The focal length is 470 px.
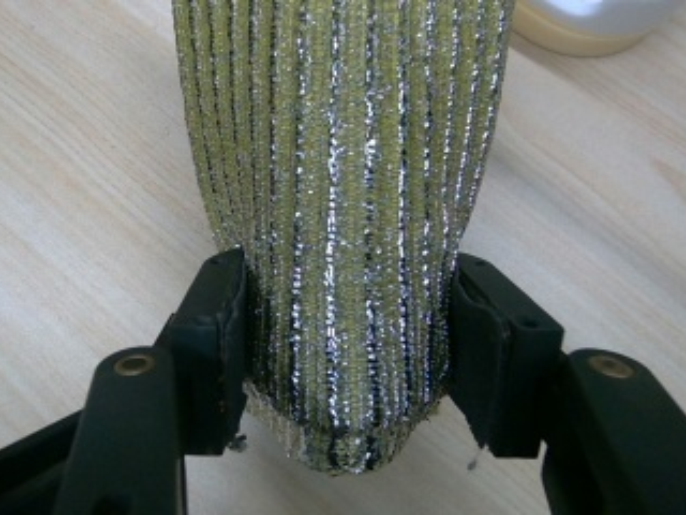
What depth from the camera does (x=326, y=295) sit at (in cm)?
7.8

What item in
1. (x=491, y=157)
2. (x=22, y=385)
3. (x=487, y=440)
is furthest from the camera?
(x=491, y=157)

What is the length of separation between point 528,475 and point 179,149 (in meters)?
0.152

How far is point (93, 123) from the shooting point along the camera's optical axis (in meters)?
0.152

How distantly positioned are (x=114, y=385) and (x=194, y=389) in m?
0.014

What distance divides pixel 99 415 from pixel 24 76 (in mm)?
152

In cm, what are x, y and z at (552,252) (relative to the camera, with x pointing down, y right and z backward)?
(-0.2, 6.8, -15.9)

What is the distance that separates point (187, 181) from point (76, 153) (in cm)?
3.9

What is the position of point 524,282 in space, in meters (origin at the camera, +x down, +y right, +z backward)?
(0.008, 0.058, -0.157)

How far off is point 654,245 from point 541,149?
49 mm

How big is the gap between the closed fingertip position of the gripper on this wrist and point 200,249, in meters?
0.058

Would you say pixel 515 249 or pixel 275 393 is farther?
pixel 515 249

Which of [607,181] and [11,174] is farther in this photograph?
[607,181]

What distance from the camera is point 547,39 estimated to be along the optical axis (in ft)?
0.546

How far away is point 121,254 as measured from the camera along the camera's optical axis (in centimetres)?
14.5

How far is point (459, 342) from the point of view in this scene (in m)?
0.087

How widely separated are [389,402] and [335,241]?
30 millimetres

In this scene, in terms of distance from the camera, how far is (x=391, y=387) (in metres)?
0.082

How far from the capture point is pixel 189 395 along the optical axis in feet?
0.237

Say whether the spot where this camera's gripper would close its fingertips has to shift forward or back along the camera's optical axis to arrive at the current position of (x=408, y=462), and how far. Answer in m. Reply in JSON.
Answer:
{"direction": "forward", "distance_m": 0.030}

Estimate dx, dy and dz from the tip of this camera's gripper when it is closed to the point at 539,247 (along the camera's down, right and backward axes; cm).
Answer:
(-1.0, 6.5, -4.6)

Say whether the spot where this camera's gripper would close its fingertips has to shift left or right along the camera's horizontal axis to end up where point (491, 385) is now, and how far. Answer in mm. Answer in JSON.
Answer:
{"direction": "right", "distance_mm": 25}

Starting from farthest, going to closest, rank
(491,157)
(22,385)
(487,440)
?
(491,157) > (22,385) > (487,440)

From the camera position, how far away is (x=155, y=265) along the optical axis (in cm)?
14.5

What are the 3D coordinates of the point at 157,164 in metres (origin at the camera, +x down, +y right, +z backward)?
(-0.031, -0.062, -0.152)

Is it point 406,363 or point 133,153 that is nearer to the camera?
point 406,363

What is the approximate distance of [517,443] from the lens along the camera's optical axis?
7.9cm
